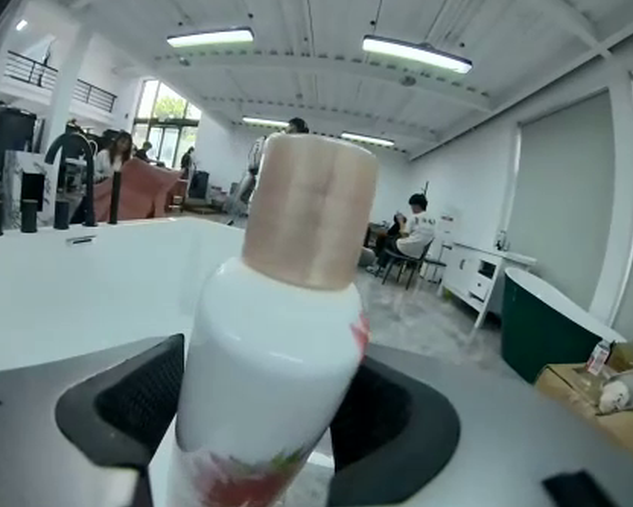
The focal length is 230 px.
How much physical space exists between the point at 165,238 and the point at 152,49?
13.107 feet

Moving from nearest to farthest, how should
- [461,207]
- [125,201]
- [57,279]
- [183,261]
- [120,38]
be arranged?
[57,279] < [183,261] < [125,201] < [120,38] < [461,207]

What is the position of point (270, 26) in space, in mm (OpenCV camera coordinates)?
(-390, -2776, 2037)

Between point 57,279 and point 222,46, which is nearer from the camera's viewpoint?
point 57,279

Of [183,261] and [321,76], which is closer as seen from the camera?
[183,261]

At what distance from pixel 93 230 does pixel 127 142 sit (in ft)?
7.80

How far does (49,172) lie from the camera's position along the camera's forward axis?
4.448 ft

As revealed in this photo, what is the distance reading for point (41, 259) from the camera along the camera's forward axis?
33.1 cm

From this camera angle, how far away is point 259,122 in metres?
4.74

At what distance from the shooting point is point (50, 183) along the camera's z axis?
146.1 cm

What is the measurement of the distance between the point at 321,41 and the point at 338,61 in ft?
1.45

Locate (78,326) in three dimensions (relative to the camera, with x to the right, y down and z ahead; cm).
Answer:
(-73.2, 26.5, 47.5)

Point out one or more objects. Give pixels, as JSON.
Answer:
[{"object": "bottle", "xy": [271, 363]}]

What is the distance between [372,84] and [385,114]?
113.8 centimetres

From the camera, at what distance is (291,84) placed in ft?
11.72

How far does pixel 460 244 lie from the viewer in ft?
9.65

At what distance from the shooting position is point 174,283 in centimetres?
98.1

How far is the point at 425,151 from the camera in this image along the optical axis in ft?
16.53
